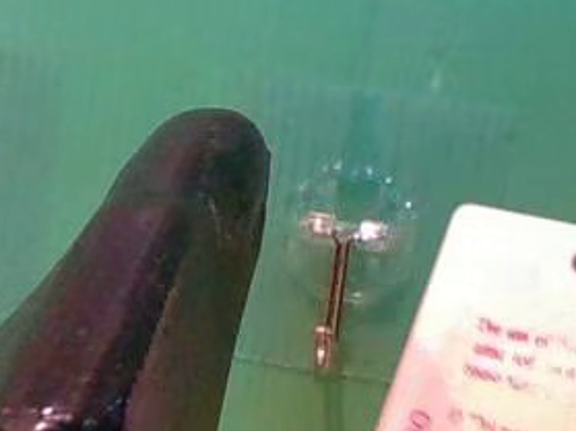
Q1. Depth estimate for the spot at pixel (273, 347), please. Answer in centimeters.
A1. 18.7 centimeters

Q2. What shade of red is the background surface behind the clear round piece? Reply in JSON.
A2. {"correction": "the background surface is not red", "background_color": "green"}

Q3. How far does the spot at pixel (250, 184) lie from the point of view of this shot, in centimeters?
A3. 9.3 centimeters

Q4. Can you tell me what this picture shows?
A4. A dark rounded gripper finger is near a clear round suction-cup-like piece with a metal hook on a green surface, with part of a printed pale card at the right.

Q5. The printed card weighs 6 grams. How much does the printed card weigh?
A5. 6 grams

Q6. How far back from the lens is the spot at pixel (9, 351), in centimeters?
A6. 6.5 centimeters

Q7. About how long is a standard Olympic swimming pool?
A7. A standard Olympic swimming pool is 50 metres long.

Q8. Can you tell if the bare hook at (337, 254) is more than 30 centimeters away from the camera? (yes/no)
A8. no

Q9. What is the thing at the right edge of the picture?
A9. A pale card with reddish print

